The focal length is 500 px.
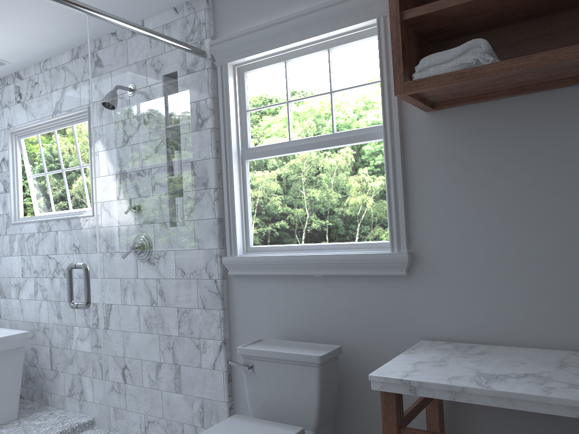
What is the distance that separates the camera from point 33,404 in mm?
4668

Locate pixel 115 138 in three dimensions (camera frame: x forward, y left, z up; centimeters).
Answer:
(576, 200, 90)

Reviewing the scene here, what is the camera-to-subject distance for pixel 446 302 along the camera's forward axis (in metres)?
2.04

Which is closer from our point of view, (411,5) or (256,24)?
(411,5)

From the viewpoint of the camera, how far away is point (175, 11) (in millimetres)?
2827

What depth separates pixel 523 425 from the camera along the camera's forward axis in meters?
1.89

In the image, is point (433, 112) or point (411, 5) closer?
point (411, 5)

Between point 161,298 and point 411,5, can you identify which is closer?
point 411,5

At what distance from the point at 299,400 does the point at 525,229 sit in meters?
1.14

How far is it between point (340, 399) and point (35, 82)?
218 inches

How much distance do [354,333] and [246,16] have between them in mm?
1688

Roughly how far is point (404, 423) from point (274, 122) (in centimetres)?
1443

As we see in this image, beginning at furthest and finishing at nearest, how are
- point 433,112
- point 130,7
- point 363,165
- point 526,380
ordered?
point 363,165, point 130,7, point 433,112, point 526,380

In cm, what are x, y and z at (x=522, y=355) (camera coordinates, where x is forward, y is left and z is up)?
(176, -82, -49)

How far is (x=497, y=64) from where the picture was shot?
1.60 m

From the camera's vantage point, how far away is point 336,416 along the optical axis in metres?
2.33

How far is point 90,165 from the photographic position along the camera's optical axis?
18.2 ft

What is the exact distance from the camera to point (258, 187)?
15257 mm

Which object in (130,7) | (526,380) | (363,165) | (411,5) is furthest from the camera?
(363,165)

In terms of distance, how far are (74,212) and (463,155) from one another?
178 inches

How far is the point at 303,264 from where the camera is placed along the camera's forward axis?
237 cm

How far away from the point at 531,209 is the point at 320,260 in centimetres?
90

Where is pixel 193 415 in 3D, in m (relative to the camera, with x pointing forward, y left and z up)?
(4.78, 0.91, -1.89)
